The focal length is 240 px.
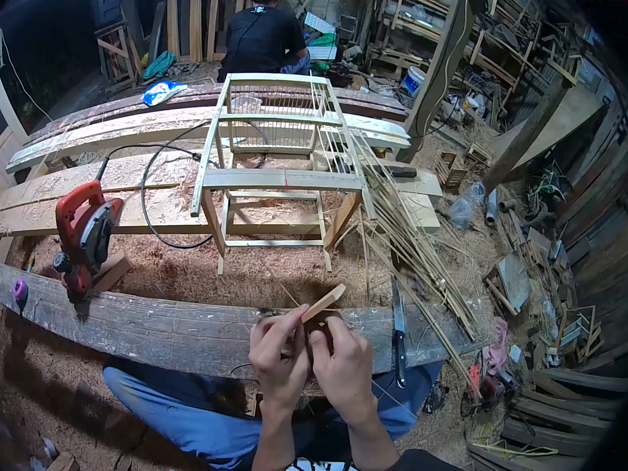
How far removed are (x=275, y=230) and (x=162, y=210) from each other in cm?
51.3

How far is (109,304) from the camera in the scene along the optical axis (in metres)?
0.332

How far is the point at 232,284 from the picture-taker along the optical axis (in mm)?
812

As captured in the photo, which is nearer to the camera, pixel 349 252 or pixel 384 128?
pixel 384 128

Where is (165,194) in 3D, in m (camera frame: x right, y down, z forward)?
(-0.358, -0.103, 0.501)

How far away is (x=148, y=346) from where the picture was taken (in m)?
0.317

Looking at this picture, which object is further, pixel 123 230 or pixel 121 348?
pixel 123 230

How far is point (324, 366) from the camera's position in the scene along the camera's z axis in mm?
254

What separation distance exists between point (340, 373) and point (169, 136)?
78.3cm

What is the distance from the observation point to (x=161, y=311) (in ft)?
1.179

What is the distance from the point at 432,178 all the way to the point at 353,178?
0.522 metres

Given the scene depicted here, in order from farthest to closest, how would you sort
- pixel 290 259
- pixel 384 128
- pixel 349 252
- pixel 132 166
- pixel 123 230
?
1. pixel 349 252
2. pixel 290 259
3. pixel 384 128
4. pixel 132 166
5. pixel 123 230

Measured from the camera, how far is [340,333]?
0.254 meters

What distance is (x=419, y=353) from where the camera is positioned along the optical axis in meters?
0.408

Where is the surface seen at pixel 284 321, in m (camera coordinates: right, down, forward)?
(-0.034, 0.105, 0.279)

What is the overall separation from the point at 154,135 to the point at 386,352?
34.71 inches

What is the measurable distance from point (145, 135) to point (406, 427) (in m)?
1.108

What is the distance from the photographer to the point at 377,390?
1.531 feet

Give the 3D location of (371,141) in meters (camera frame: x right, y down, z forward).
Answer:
(0.199, -0.318, 0.763)

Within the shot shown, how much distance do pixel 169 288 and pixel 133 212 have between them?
37.2 cm

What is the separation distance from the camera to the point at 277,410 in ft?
0.818

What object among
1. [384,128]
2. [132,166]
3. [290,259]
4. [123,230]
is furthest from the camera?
[290,259]

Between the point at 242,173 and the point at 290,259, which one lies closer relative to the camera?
the point at 242,173
